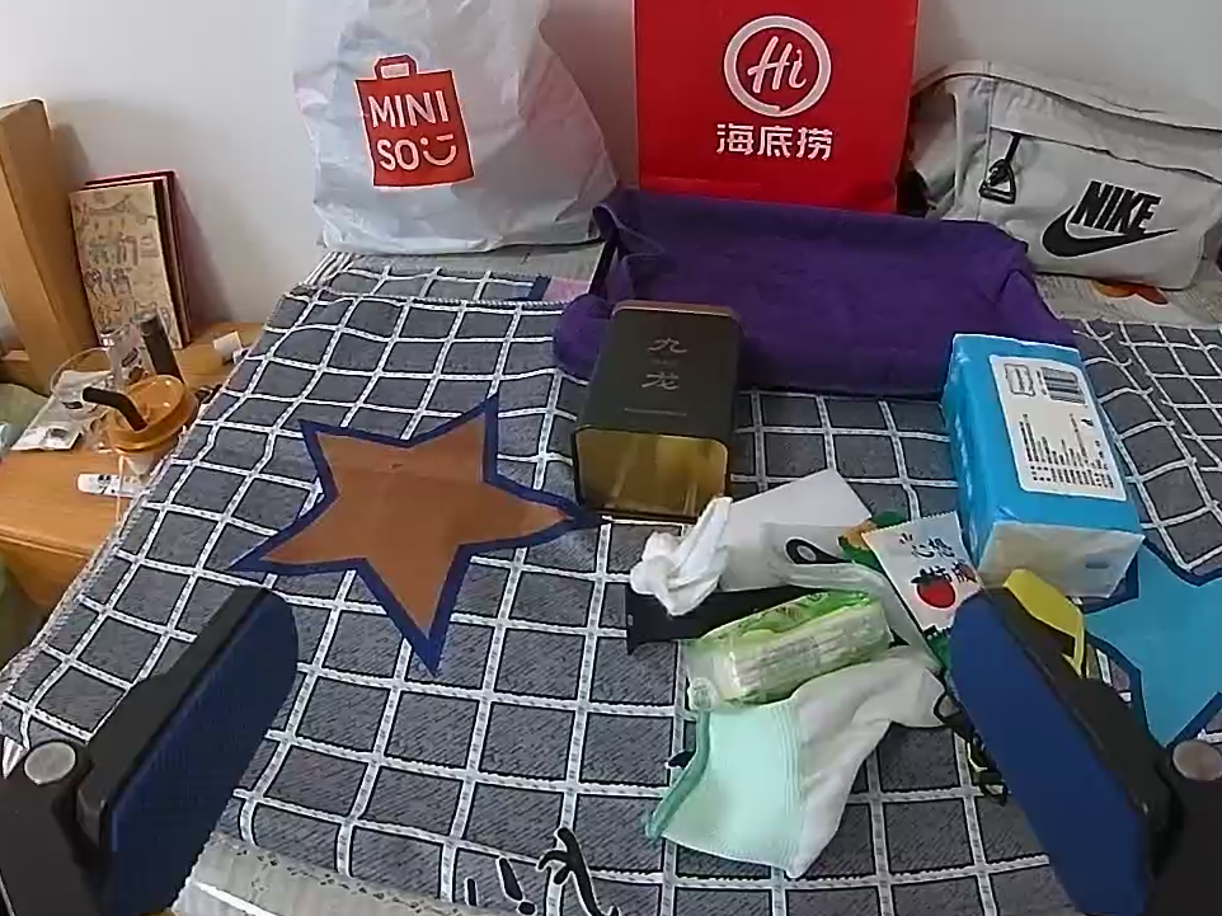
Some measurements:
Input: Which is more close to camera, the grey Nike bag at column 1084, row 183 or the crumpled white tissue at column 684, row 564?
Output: The crumpled white tissue is closer to the camera.
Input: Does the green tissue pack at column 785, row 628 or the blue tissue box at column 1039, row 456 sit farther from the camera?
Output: The blue tissue box is further.
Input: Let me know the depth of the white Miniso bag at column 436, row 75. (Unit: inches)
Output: 20.6 in or so.
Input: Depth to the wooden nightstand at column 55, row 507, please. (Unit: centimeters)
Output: It's roughly 63.7 cm from the lens.
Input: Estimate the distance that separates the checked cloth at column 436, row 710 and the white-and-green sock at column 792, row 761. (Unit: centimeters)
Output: Looks like 15.8 cm.
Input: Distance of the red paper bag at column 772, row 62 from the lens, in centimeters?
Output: 58.4 cm from the camera.
